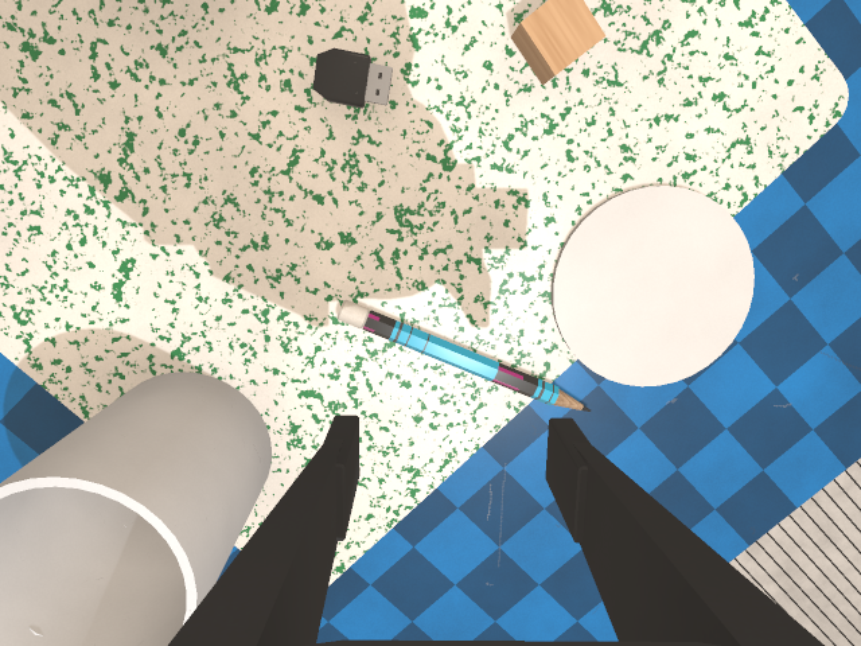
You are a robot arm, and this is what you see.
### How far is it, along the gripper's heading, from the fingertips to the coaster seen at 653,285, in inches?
3.8 inches.

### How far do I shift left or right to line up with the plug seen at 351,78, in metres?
Left 0.035 metres.

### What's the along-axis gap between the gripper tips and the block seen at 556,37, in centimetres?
7.5 centimetres.

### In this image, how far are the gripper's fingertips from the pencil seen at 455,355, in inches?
3.6 inches.

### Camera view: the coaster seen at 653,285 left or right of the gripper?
Right.

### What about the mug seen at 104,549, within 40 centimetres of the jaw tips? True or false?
True.

